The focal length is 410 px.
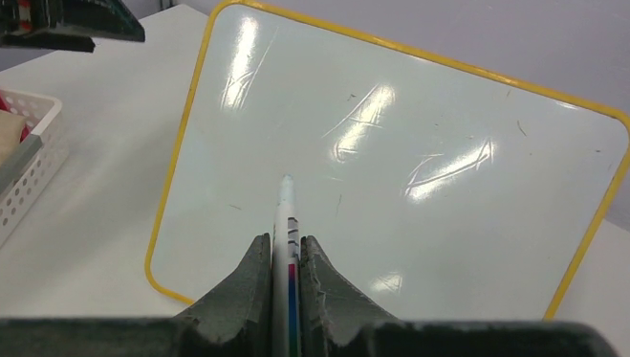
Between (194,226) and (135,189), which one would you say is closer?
(194,226)

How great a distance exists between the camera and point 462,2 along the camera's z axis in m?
0.580

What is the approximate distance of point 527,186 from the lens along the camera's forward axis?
12.41 inches

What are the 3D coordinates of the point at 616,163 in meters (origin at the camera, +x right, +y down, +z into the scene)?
(0.223, -0.011, 0.319)

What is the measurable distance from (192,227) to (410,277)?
0.199m

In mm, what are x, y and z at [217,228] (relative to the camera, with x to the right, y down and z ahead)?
(-91, 46, 378)

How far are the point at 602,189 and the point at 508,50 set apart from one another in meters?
0.320

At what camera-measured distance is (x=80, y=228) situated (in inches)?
17.71

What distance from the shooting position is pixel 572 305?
491 millimetres

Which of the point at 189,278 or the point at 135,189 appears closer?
the point at 189,278

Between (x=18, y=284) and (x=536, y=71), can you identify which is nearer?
(x=18, y=284)

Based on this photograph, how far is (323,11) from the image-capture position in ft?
2.302

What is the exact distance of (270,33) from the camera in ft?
1.137

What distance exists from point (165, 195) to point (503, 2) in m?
0.486

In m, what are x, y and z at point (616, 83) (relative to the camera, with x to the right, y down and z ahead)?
(0.371, -0.116, 0.535)

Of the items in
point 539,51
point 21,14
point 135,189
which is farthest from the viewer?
point 539,51

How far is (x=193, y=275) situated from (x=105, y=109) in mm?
345

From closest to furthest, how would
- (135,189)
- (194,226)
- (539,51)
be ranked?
(194,226) → (135,189) → (539,51)

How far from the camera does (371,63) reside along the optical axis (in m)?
0.338

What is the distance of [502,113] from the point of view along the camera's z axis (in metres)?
0.318

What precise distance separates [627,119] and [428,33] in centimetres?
35.8

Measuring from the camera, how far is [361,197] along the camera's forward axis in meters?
0.344

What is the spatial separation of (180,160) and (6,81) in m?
0.439
